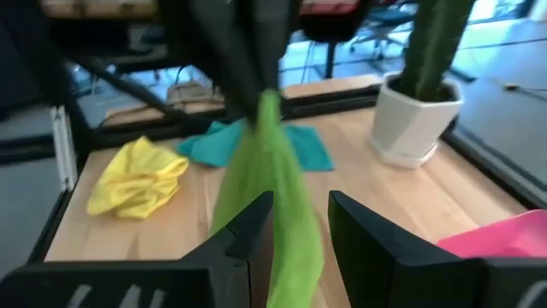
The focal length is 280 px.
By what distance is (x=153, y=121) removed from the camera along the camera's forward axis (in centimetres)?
62.7

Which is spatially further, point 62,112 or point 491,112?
point 491,112

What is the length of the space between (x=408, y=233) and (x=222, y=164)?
49.0 cm

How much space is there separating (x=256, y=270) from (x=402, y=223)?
0.426 meters

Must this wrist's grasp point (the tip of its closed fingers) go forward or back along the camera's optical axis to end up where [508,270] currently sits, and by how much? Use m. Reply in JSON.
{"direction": "back", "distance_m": 0.074}

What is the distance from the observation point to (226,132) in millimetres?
582

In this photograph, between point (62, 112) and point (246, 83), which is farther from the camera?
point (62, 112)

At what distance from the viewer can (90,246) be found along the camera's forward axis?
407 millimetres

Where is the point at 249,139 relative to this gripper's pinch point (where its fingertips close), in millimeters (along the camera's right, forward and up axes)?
(-24, 30, 27)

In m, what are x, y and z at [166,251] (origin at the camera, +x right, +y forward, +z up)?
(-0.160, 0.399, -0.140)

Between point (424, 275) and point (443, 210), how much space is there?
475 mm

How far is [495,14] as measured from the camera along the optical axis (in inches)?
162.05

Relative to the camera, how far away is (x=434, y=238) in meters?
0.411

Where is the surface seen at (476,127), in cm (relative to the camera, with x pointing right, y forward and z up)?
(164.7, 226.4, 22.4)

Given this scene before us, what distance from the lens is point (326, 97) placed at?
0.735 m

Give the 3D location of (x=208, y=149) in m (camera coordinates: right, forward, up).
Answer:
(-0.135, 0.552, 0.012)

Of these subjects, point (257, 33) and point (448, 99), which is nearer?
point (257, 33)

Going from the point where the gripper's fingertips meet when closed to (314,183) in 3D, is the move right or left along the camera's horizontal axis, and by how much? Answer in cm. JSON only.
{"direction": "right", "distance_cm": 5.8}

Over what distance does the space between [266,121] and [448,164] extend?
533 mm

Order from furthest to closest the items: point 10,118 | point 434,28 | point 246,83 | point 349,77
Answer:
1. point 10,118
2. point 349,77
3. point 434,28
4. point 246,83

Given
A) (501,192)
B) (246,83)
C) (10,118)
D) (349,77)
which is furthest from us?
(10,118)

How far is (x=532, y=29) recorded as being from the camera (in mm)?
4116

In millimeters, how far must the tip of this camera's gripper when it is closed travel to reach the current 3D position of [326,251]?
317

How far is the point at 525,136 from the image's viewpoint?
2.155 meters

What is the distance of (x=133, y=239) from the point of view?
0.415 m

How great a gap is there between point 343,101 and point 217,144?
0.345 m

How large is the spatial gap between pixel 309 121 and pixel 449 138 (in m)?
0.300
